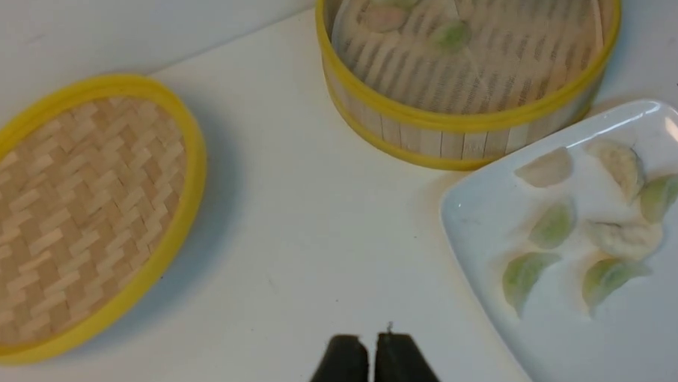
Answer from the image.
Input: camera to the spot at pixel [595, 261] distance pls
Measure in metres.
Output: Roughly 0.504 metres.
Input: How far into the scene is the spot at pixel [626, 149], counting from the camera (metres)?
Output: Approximately 0.539 metres.
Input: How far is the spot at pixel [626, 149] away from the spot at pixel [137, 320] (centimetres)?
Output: Looks like 41.3 centimetres.
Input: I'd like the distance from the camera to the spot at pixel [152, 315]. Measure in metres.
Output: 0.537 metres or so.
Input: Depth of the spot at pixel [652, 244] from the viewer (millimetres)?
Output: I'd say 499 millimetres.
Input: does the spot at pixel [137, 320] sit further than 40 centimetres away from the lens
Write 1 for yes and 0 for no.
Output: 1
